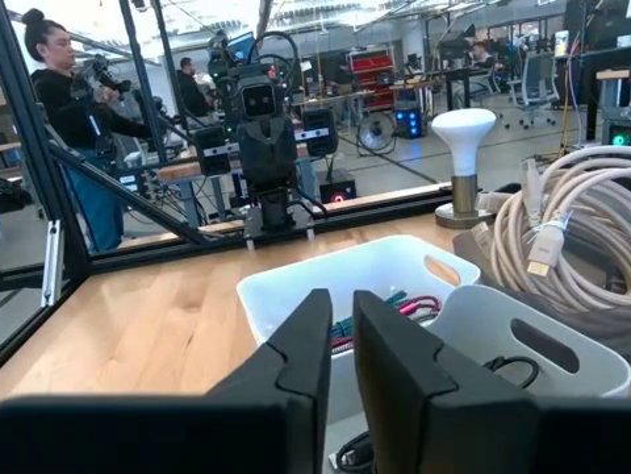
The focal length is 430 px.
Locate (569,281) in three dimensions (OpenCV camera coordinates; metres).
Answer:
(0.199, 0.035, 0.338)

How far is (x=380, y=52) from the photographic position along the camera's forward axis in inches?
166.27

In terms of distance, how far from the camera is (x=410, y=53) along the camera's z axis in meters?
4.271

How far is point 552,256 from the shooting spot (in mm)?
335

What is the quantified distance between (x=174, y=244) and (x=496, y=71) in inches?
179.48

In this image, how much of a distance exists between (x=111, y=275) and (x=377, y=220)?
0.482 m

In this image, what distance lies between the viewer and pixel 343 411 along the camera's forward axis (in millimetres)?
341

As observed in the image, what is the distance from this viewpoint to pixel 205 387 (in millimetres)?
403

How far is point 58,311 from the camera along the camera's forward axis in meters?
0.627

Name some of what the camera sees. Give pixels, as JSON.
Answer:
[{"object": "person", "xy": [62, 92]}]

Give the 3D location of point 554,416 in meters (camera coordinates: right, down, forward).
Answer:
(0.021, 0.015, 0.037)

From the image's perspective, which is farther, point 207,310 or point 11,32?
point 11,32

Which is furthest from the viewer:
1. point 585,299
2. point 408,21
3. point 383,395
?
point 408,21

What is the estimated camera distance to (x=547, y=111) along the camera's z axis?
440.8cm

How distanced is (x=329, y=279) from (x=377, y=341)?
1.297 feet

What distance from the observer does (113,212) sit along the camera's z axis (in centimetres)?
222.4

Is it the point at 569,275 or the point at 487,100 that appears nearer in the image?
the point at 569,275

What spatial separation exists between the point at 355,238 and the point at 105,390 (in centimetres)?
43.8
